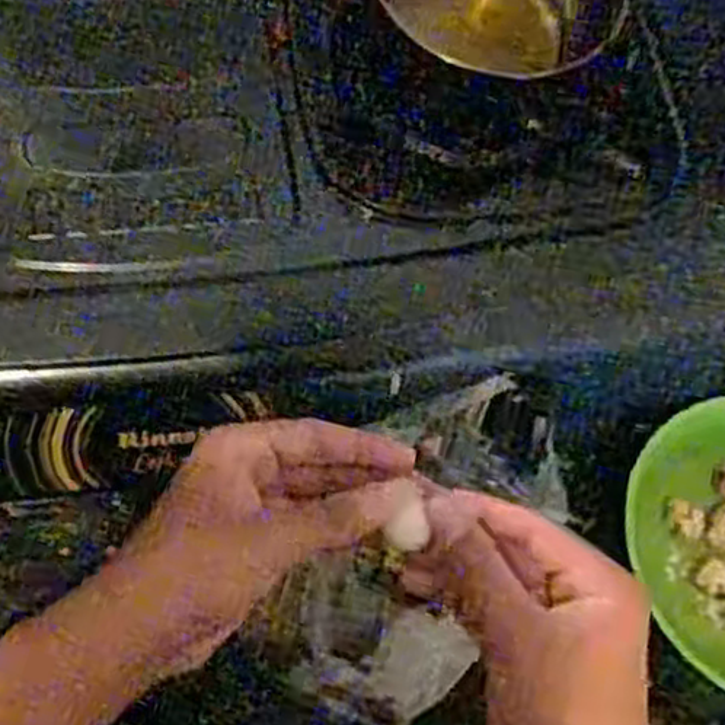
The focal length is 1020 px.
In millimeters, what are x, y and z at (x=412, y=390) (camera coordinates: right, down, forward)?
(26, 14, 593)

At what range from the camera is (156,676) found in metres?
0.458

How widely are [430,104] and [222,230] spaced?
14.6 cm

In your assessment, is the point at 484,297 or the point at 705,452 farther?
the point at 705,452

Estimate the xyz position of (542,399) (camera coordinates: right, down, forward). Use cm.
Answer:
(10.0, 1.9, 61.3)

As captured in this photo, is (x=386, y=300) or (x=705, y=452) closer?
(x=386, y=300)

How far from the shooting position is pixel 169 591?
460mm

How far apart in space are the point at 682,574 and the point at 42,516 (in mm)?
386

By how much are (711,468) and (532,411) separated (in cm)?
13.2

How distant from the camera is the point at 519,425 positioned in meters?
0.608

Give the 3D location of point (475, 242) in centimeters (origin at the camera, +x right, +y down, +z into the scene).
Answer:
(6.4, -7.2, 61.2)

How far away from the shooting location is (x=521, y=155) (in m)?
0.619

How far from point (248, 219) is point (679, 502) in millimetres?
315

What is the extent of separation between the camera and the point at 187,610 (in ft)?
1.525

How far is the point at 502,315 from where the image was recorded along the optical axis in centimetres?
61.3

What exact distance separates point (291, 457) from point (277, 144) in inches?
8.05

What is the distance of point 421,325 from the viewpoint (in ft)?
1.965

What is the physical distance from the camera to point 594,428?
62.1 cm

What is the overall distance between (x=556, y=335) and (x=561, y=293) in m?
0.025

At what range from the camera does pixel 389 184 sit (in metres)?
0.599
